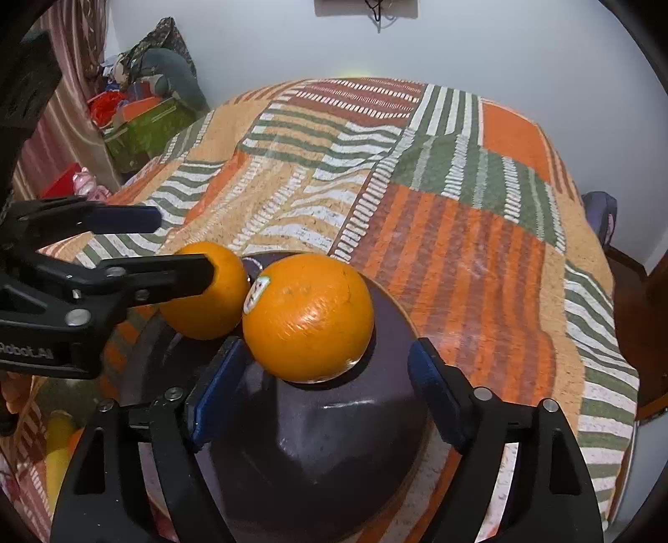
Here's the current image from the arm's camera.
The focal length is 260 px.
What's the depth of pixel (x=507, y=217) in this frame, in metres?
around 0.192 metres
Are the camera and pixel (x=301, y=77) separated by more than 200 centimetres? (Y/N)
N
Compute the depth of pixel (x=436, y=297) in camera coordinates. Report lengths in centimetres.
around 17.0 centimetres
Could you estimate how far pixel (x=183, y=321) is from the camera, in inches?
around 5.3 inches
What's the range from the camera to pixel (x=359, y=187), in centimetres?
around 22.1 centimetres
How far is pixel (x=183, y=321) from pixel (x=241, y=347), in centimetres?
around 5.7 centimetres
